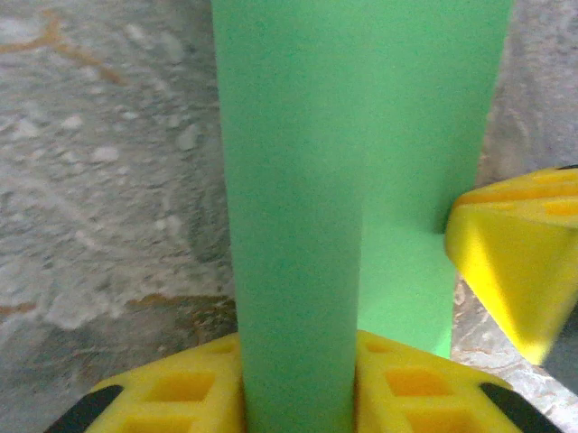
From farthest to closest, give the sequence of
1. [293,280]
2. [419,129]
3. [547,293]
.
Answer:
[419,129]
[547,293]
[293,280]

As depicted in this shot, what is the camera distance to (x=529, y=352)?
80mm

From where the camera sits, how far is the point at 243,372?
68 mm

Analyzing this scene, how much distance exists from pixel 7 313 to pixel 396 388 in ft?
0.25

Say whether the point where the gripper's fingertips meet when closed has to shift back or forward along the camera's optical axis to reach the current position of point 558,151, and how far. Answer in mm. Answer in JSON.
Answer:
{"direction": "forward", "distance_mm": 33}

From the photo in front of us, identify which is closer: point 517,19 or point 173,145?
point 173,145

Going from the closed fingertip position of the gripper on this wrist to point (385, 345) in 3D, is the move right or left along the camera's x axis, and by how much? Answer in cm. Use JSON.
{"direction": "right", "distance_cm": 1.9}

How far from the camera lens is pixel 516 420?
52 mm

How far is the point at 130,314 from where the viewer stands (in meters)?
0.08

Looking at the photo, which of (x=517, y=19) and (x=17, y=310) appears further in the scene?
(x=517, y=19)

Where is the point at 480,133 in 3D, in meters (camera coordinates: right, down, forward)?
(0.057, -0.025, 0.107)

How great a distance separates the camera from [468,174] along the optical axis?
0.358ft

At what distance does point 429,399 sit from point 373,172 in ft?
0.18

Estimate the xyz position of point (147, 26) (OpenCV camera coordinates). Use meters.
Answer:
(-0.027, -0.035, 0.064)

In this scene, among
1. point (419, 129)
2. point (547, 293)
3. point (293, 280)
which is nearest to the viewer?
point (293, 280)

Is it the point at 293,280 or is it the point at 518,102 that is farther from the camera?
the point at 518,102

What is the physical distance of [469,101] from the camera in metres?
0.10

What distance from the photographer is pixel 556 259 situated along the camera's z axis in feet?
0.23

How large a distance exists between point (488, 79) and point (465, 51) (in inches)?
0.52

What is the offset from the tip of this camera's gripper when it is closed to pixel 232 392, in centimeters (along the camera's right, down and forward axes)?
(-1.2, -0.4, -3.1)

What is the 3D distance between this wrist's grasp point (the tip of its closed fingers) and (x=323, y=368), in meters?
0.04

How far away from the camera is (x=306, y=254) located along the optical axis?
51mm

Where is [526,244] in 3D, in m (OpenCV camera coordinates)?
(0.052, 0.006, 0.078)

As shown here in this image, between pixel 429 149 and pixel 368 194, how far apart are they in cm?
2.2

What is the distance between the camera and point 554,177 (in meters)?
0.11

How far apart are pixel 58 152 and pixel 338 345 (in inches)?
2.39
